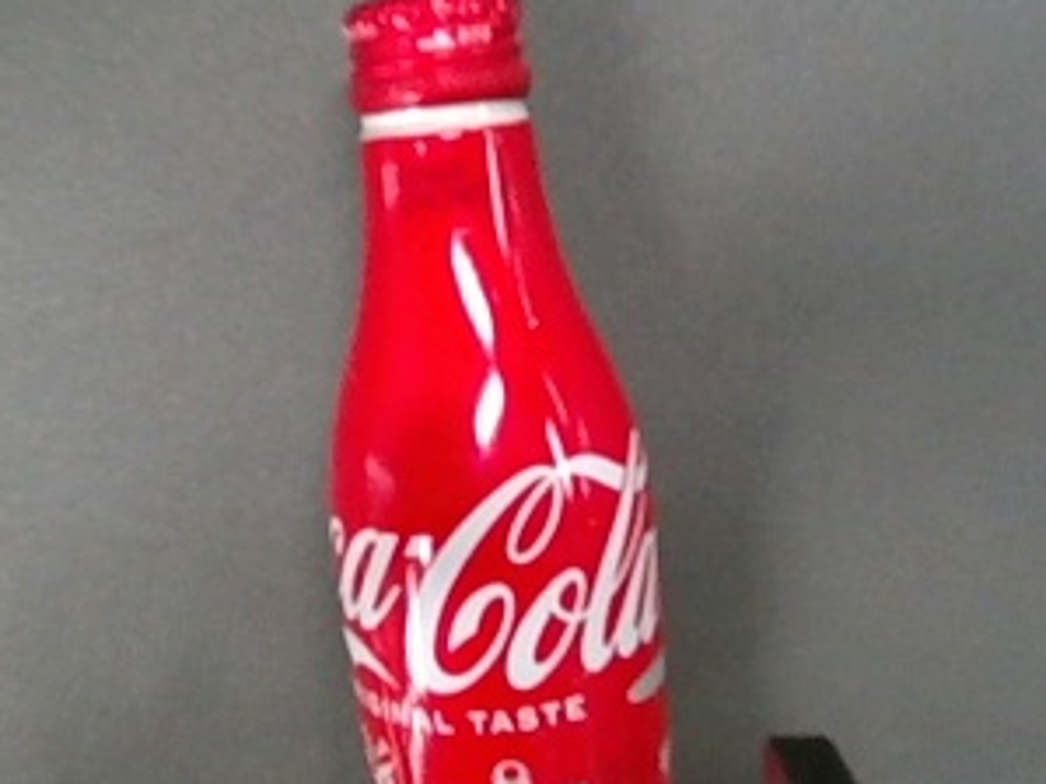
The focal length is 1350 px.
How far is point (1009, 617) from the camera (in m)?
0.240
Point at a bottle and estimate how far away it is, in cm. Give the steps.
Pixel: (495, 505)
Edge pixels: (342, 585), (655, 550)
Size in the image = sqrt((655 - 342)^2 + (585 - 550)^2) = 315 px
Real size ≈ 4.6 cm
Distance = focal length * real size / size in the image = 1350 * 4.6 / 315 = 19.7 cm
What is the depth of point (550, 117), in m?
0.234
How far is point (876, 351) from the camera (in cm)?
23.5
